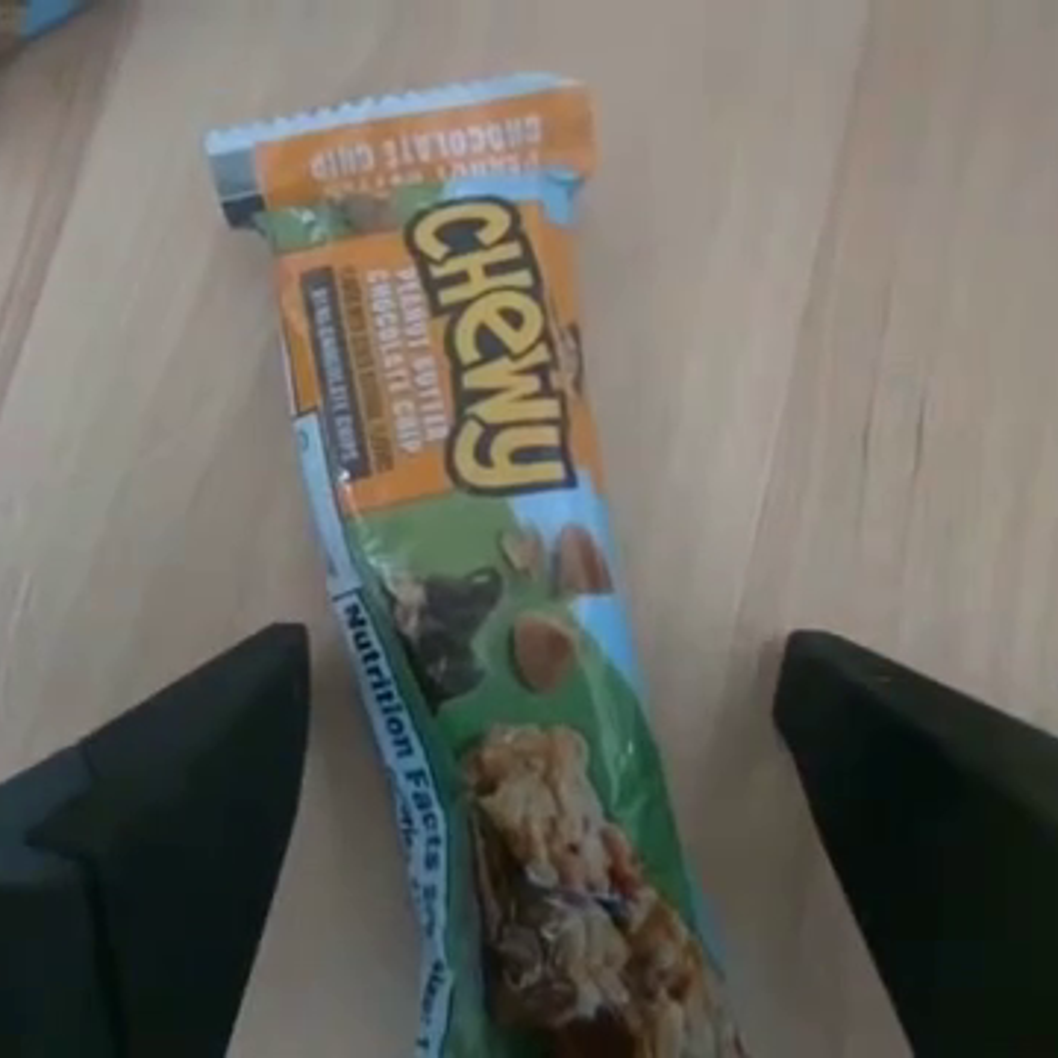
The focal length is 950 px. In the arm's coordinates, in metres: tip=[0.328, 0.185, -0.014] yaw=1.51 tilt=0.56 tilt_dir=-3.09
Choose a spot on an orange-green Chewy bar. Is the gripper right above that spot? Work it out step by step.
Orange-green Chewy bar: pixel (465, 559)
Spot straight below the gripper: (558, 691)
Gap right in the picture: about -0.009 m
Gap up in the picture: about 0.012 m
Picture right, in the arm's axes = (cos(yaw), sin(yaw)) = (cos(1.51), sin(1.51)) = (0.061, 0.998)
Picture up, in the arm's axes = (-sin(yaw), cos(yaw)) = (-0.998, 0.061)
Move = gap right * picture right + gap up * picture up = -0.009 * (0.061, 0.998) + 0.012 * (-0.998, 0.061) = (-0.013, -0.008) m
New position = tip + move = (0.328, 0.185) + (-0.013, -0.008) = (0.315, 0.177) m
Length of the move = sqrt((-0.013)^2 + (-0.008)^2) = 0.015 m
Lined up (within 0.02 m)? 0.015 < 0.02, so yes
